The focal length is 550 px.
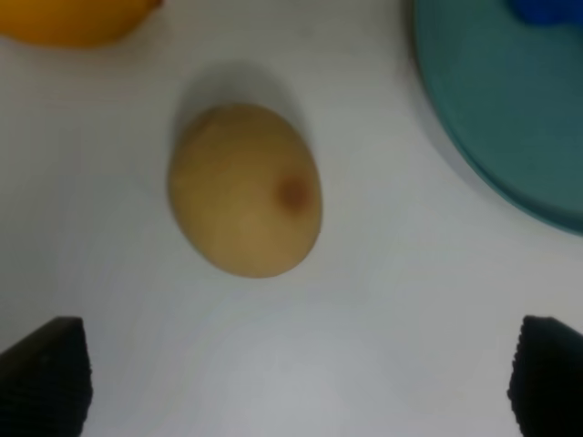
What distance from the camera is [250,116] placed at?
21.0 centimetres

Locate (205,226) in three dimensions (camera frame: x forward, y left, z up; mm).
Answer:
(202, 32, -3)

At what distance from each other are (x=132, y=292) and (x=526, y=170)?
181 mm

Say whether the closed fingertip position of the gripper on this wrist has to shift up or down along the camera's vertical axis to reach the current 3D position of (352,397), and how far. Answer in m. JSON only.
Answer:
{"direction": "down", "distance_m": 0.052}

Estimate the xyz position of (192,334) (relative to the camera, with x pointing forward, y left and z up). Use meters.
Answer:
(0.246, 0.045, -0.051)

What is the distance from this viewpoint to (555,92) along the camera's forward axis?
24.4 cm

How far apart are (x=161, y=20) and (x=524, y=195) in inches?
6.81

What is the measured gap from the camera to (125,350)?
0.804ft

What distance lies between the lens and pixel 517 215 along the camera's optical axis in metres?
0.25

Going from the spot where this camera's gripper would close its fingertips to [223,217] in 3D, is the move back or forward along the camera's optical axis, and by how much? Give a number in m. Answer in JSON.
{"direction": "forward", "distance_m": 0.078}

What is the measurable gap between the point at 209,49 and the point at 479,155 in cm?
12.4

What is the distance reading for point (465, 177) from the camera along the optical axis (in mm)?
250

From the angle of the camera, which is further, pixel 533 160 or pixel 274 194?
pixel 533 160

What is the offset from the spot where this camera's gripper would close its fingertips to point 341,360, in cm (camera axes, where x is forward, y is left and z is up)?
(13.4, -1.9, -3.5)

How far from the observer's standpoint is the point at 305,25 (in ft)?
0.78

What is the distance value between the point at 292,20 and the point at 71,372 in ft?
0.58

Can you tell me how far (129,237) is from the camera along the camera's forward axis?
0.789 ft

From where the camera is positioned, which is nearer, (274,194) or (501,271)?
(274,194)

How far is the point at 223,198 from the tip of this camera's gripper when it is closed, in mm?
89

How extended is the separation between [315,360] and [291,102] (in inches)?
4.57

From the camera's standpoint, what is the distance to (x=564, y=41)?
0.24 meters

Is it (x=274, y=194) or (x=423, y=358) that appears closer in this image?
(x=274, y=194)

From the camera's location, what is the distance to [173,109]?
237 millimetres

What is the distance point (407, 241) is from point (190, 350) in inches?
4.27

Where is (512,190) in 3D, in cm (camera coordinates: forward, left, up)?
(24.7, -9.7, 1.3)
